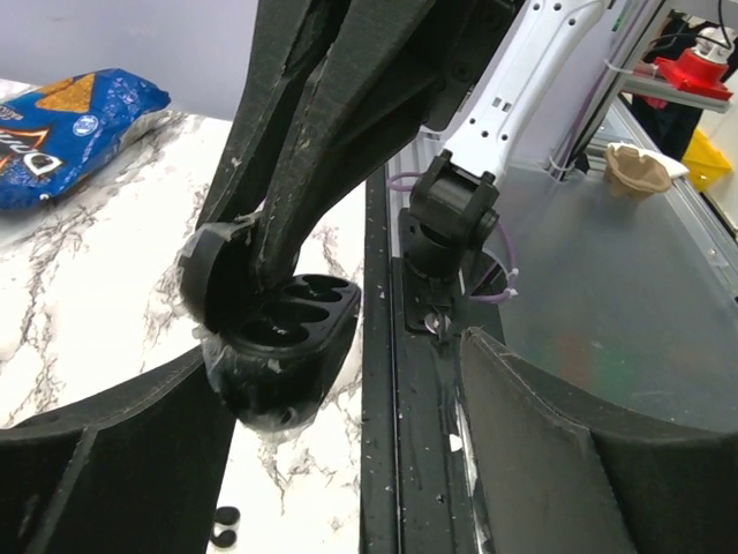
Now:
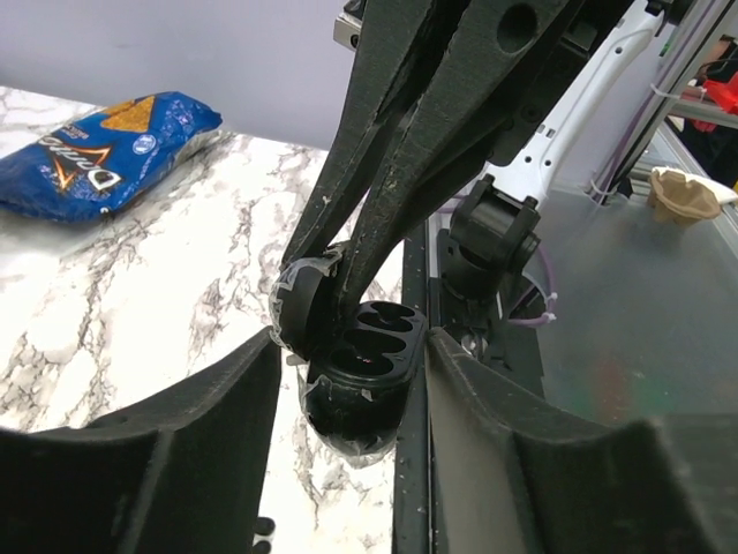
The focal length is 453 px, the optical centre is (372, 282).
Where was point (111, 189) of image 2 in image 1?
[51, 174]
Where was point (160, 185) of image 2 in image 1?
[106, 169]
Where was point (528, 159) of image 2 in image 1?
[485, 134]
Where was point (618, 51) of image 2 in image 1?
[571, 23]
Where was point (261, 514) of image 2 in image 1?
[221, 504]
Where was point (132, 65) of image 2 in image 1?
[68, 40]
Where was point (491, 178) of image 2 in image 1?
[449, 153]
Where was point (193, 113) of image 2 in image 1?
[138, 92]
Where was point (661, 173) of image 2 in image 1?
[616, 149]
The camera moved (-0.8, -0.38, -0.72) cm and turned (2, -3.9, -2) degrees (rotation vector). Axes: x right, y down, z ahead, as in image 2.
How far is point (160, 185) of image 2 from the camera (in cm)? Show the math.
Same point in image 1: (106, 169)
Lens distortion: small
Without the rotation = (106, 169) rotated by (-2, 3.9, 2) degrees = (151, 181)
Disparity in x = 151 - 160 = -9 px, too small to triangulate
Estimated depth ≈ 58.5 cm
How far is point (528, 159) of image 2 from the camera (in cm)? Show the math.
Same point in image 1: (485, 134)
Lens distortion: small
Without the rotation = (485, 134) rotated by (-2, 3.9, 2) degrees = (522, 153)
Disparity in x = 522 - 528 = -6 px, too small to triangulate
Estimated depth ≈ 42.6 cm
